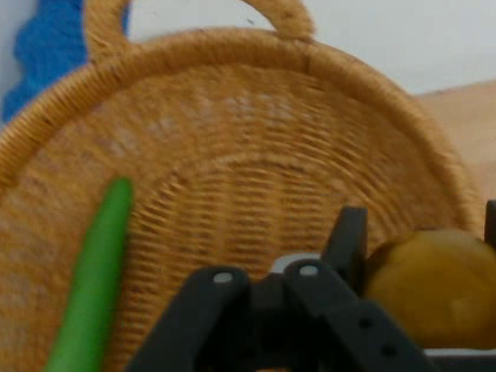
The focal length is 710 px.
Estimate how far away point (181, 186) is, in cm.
39.1
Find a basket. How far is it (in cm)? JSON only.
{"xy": [228, 170], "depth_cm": 38.7}
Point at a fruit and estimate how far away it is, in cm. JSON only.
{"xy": [447, 291], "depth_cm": 15.7}
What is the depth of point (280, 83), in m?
0.356
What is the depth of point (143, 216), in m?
0.391
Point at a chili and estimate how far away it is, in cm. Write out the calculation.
Position in the image: (84, 323)
Edge pixels: (67, 307), (113, 321)
Size in pixels = √((113 - 67)² + (321 - 307)²) = 48 px
True size ≈ 2.4 cm
Distance from the camera = focal length × true size / size in pixels = 710 × 2.4 / 48 = 35.5 cm
